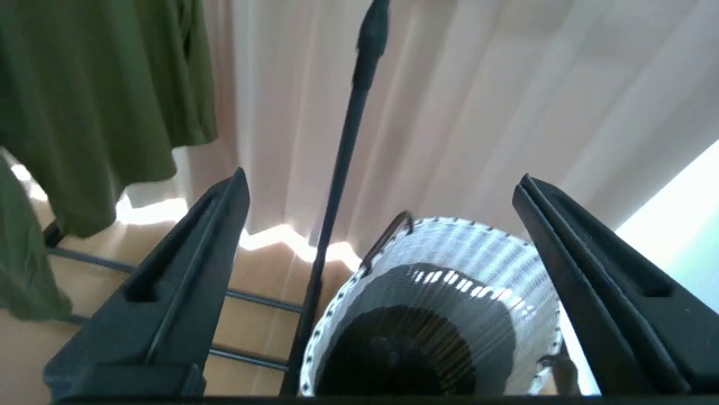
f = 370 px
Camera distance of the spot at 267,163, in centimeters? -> 89.8 centimeters.
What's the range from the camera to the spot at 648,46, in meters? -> 0.643 meters.
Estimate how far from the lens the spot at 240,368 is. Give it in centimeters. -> 86.8 centimeters.
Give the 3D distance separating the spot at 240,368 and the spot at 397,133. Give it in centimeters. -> 66.3 centimeters.
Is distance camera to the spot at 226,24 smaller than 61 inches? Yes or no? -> Yes.
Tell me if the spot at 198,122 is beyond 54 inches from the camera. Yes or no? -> No.
